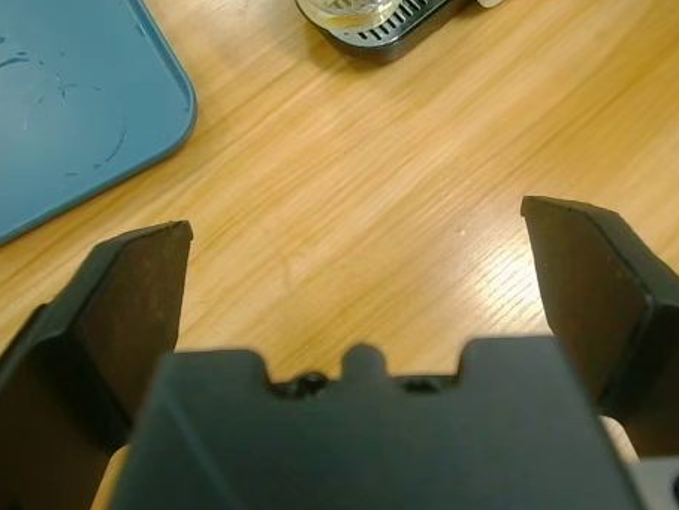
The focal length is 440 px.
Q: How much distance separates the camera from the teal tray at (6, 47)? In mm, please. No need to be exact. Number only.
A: 288
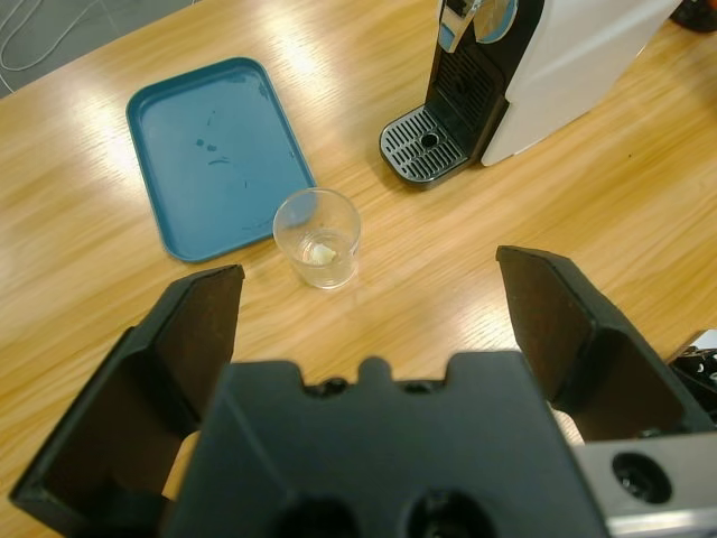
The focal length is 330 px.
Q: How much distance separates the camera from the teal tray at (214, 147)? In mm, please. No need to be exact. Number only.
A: 385
